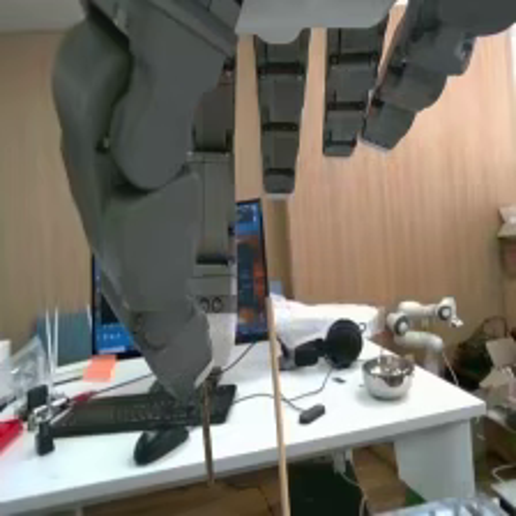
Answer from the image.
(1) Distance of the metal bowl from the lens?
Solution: 67.7 centimetres
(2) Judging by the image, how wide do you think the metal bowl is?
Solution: 9.6 centimetres
